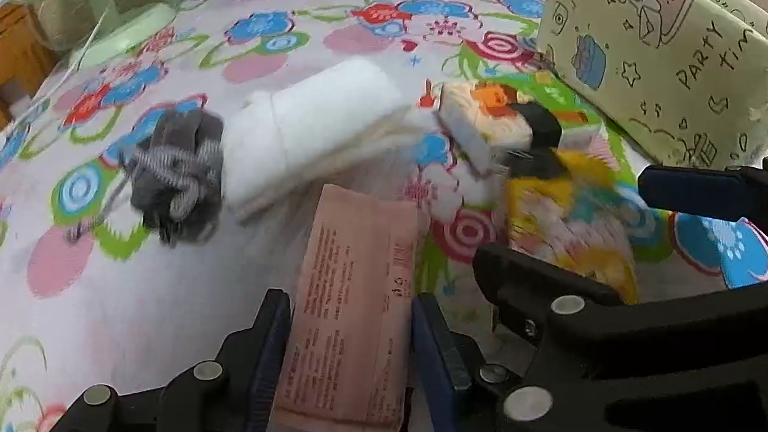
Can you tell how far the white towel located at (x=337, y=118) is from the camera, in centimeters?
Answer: 15.1 centimeters
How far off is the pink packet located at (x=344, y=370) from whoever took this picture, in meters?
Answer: 0.104 meters
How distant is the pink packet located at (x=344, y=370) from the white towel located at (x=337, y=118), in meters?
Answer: 0.096 meters
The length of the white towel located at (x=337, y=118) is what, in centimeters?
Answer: 8.2 centimeters
